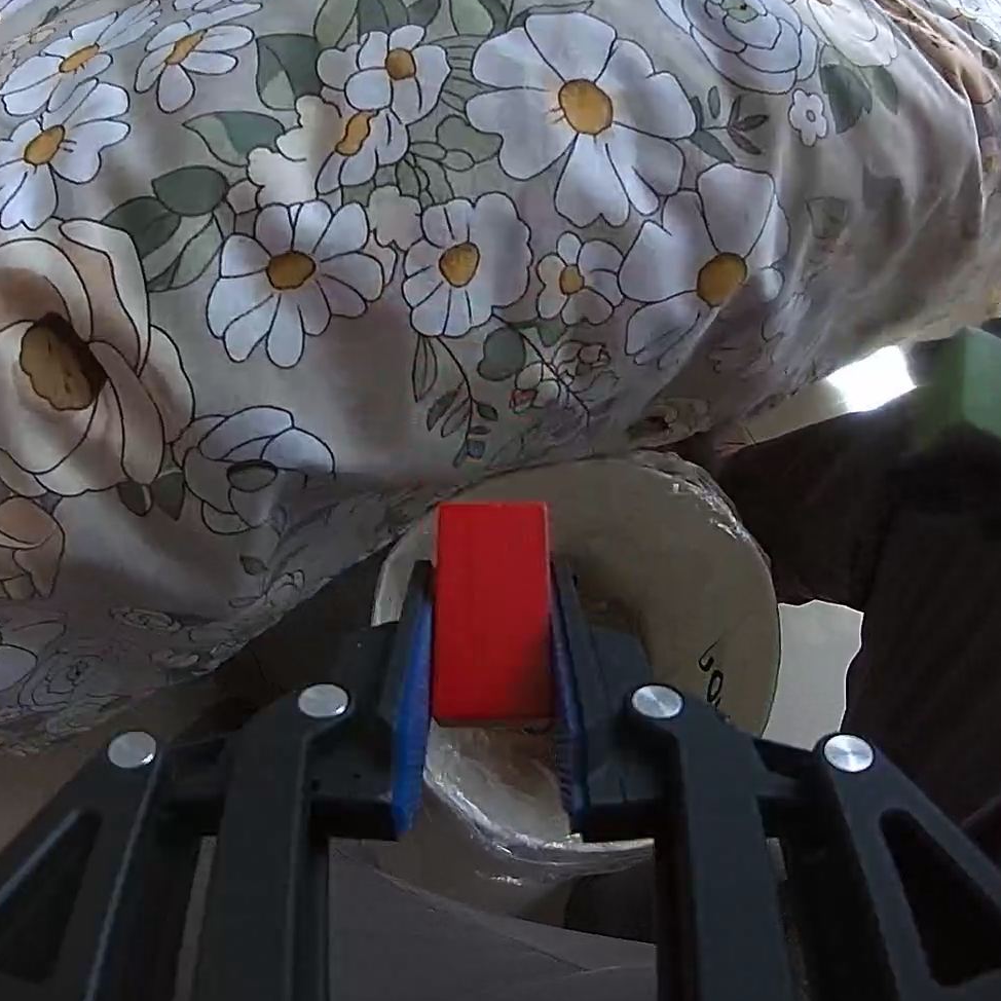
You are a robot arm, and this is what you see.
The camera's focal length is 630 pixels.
1. Quick check: how far is the floral bedspread located at (343, 137) from the red block located at (491, 587)? (in cm) Roughly is fine.
14
2. Does the red block located at (491, 587) measure less than 4 centimetres from side to side? Reply YES or NO.
YES.
3. Estimate the camera's range to the floral bedspread located at (343, 137). (in cm) Roughly is fine.
17
4. How much distance separates the camera from the red block located at (491, 587)? (in cm) Roughly is fine.
11
